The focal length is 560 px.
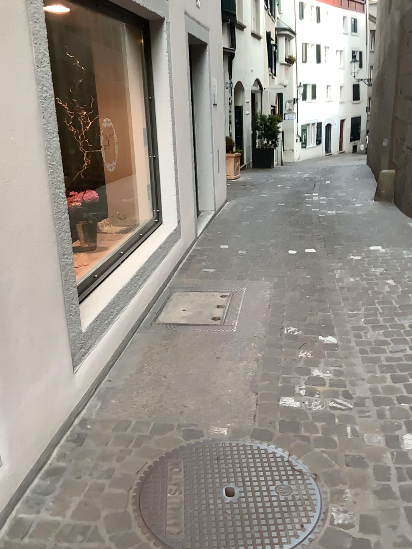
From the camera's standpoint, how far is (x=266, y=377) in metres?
3.02

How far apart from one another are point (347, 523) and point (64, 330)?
4.72 feet

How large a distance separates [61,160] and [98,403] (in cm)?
134

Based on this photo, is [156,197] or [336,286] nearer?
[336,286]

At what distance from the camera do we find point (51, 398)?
2.40 m

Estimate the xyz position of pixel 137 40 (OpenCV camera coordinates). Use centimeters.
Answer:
(-55, -190, 448)

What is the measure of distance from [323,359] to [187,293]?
1.41 m

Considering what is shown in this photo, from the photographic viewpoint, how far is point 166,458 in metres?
2.35

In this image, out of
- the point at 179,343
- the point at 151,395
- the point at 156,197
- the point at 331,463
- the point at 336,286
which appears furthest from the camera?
the point at 156,197

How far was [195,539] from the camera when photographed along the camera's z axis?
75.3 inches

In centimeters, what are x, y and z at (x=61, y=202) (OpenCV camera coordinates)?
(-65, -33, 251)

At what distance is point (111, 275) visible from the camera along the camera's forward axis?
3.51 meters

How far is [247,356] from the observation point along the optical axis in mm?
3272

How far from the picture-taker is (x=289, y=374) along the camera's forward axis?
304 centimetres

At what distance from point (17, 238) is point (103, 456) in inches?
38.6

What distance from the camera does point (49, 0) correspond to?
286cm

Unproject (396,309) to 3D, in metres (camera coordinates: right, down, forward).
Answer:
(1.32, 0.24, 3.83)

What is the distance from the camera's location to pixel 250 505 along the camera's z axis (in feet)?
6.80

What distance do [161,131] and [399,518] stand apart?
12.0 feet

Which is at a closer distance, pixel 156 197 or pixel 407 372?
pixel 407 372

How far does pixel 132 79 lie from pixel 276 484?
3.42m

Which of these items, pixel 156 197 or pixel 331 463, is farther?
pixel 156 197

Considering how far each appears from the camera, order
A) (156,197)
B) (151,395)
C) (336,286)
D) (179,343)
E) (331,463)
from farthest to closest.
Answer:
1. (156,197)
2. (336,286)
3. (179,343)
4. (151,395)
5. (331,463)
